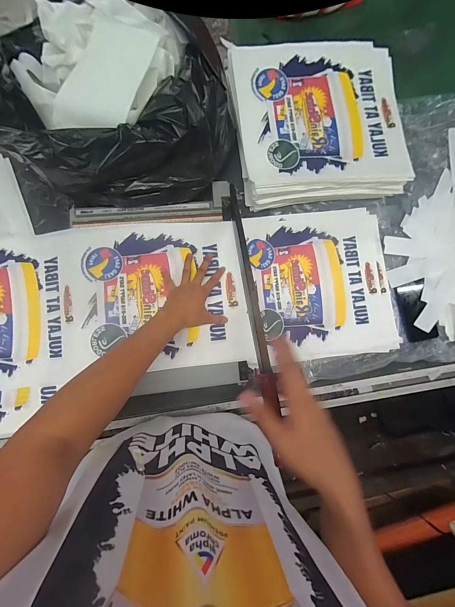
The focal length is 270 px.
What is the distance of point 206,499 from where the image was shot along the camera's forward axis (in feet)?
0.921

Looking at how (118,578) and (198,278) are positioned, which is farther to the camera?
(198,278)

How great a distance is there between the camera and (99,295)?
1.885 ft

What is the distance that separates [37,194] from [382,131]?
83.1 cm

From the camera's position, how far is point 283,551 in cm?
24.0

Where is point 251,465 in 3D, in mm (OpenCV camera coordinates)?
(33, 228, 376)

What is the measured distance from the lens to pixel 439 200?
0.729 m

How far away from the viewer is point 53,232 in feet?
1.993

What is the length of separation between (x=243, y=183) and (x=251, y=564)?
672 millimetres

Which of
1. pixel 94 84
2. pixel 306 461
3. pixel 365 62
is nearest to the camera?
pixel 306 461

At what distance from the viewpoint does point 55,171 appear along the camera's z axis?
0.447 m

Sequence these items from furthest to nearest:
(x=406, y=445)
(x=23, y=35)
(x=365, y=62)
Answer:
(x=406, y=445) > (x=365, y=62) > (x=23, y=35)

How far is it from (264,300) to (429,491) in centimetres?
148.8

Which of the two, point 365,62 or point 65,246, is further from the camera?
point 365,62

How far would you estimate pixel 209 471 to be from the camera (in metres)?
0.338

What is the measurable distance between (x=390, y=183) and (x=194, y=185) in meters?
0.470

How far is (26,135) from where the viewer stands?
0.403m

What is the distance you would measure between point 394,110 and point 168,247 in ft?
2.112

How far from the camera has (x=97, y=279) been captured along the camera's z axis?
0.579 metres

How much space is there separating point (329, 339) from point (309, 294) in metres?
0.117

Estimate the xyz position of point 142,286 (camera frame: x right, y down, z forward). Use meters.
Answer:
(-0.188, -0.038, 0.593)

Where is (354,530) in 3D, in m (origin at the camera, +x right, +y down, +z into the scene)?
(0.134, 0.240, 0.282)

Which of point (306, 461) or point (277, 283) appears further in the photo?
point (277, 283)
